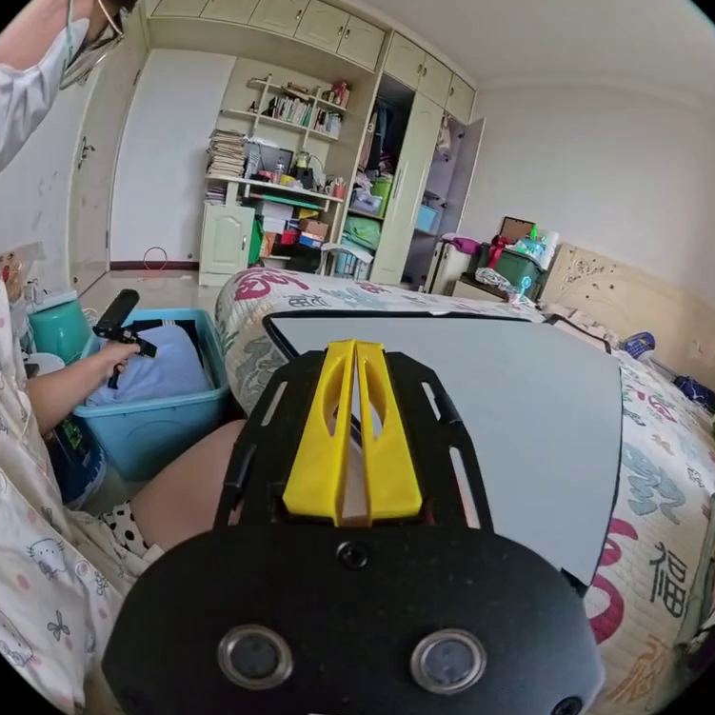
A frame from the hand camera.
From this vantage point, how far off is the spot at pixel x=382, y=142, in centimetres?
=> 258.4
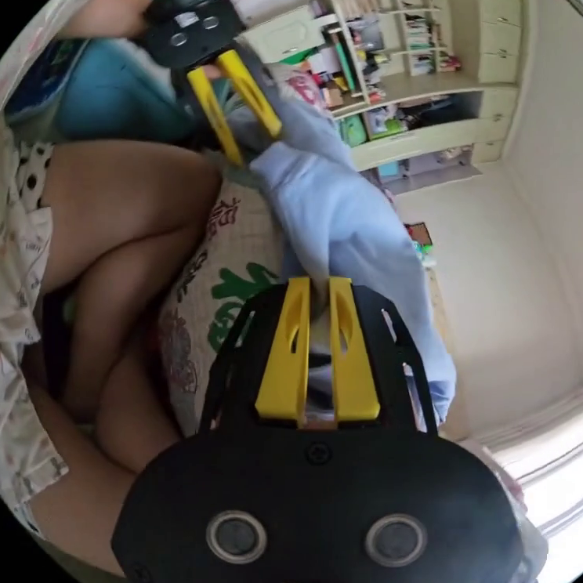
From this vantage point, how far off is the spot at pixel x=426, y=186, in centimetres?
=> 297.9
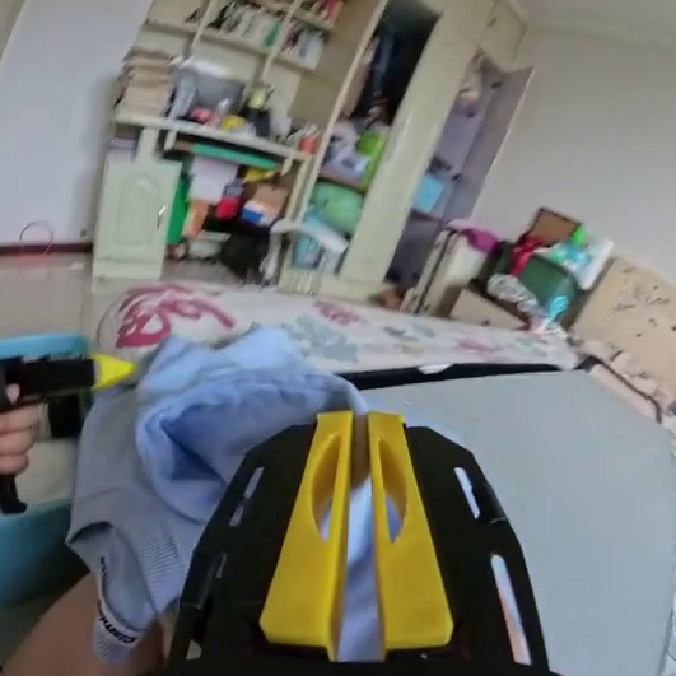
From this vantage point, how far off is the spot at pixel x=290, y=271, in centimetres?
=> 306.1
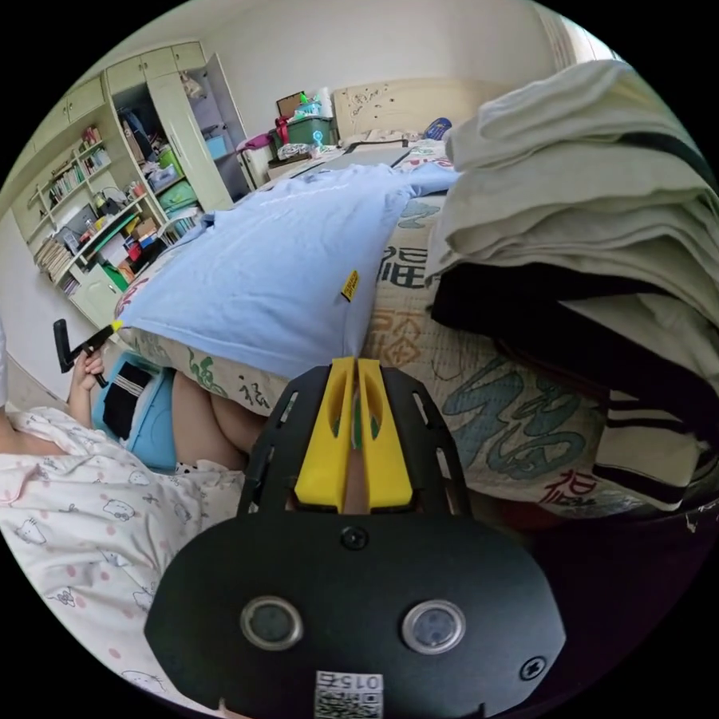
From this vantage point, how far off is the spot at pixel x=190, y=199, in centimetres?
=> 203.7
